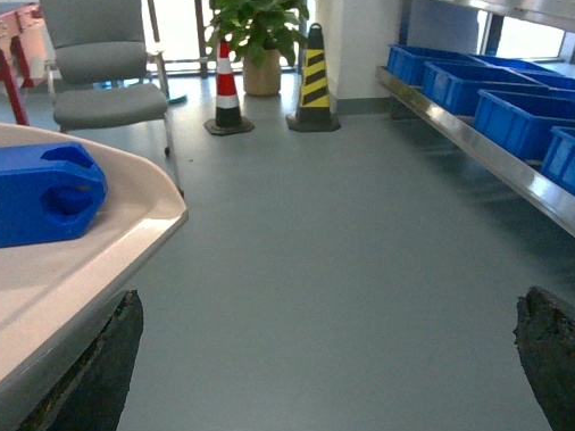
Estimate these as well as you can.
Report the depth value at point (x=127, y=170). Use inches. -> 11 inches
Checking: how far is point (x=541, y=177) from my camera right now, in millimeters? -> 1573 millimeters
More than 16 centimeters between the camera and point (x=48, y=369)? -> no
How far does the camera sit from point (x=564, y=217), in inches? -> 58 inches
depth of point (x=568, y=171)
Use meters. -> 1.49 meters
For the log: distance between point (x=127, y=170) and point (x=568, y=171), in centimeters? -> 159 centimeters
